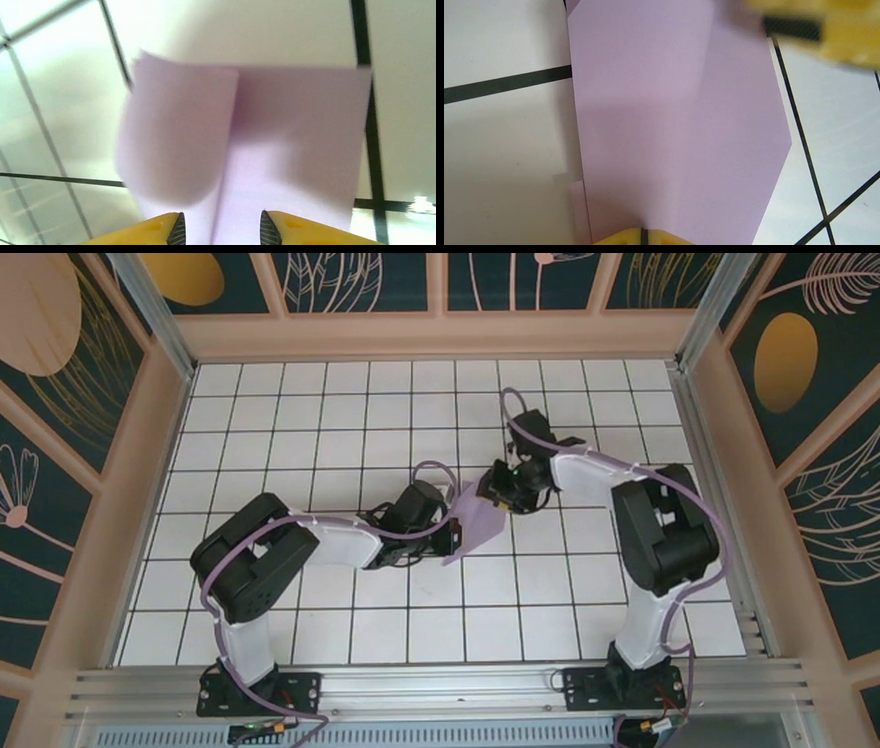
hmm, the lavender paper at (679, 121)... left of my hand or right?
Right
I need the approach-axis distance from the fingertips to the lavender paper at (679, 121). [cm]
3 cm
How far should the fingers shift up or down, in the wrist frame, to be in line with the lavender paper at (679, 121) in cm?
Up 3 cm
